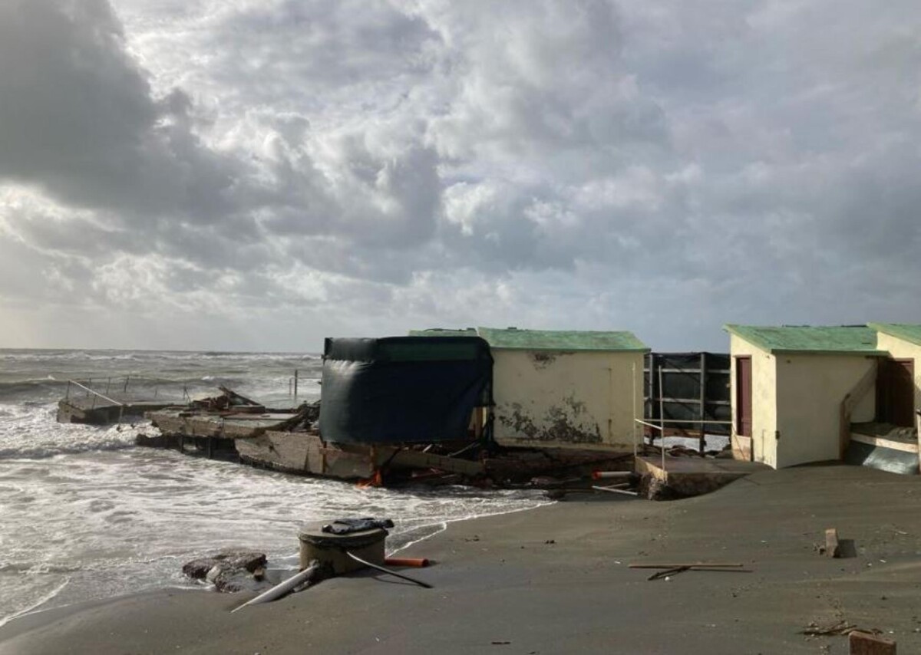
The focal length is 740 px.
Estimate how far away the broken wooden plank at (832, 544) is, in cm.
762.5
